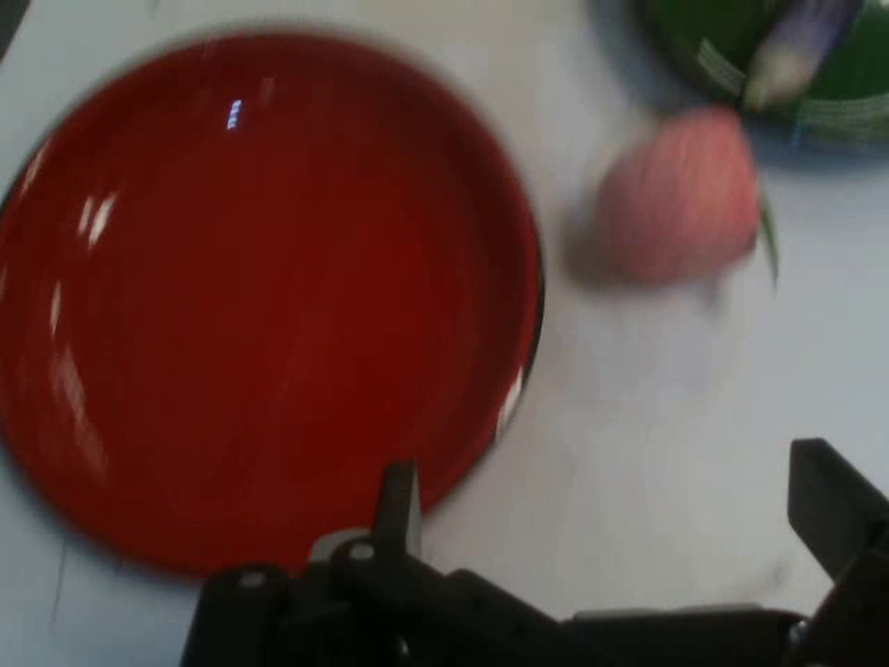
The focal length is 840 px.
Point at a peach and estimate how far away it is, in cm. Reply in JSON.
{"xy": [679, 195], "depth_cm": 34.8}
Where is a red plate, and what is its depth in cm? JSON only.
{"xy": [266, 292], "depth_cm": 38.8}
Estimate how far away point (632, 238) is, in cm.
36.4
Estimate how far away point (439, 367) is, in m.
0.38
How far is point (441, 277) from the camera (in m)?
0.39
